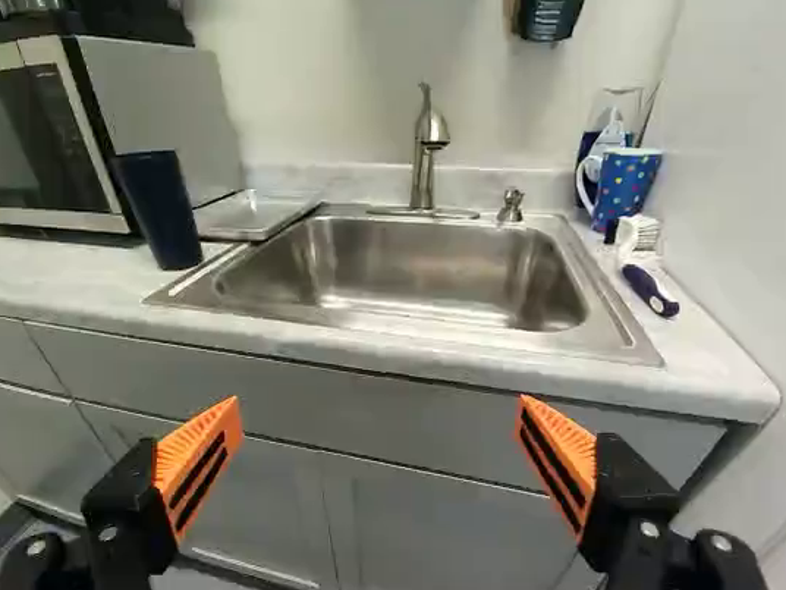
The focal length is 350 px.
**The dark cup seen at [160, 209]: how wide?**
About 0.080 m.

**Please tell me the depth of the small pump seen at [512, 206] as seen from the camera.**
About 0.748 m.

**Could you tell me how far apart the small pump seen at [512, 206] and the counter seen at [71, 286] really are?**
About 0.808 m.

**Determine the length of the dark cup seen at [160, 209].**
About 0.168 m.

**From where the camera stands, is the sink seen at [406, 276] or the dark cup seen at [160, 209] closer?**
The dark cup.

